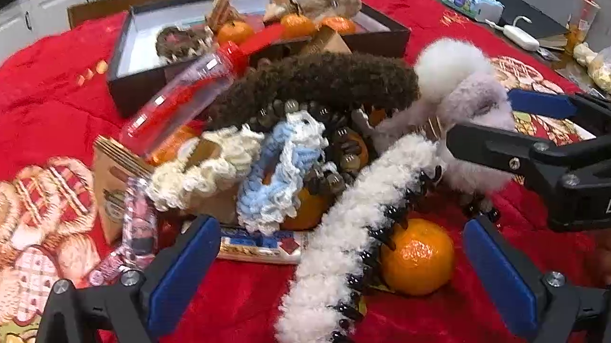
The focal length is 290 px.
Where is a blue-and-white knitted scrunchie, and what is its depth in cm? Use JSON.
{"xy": [263, 207], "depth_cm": 11.9}
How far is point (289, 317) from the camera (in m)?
0.099
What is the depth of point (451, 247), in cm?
13.2
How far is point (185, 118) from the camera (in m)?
0.165
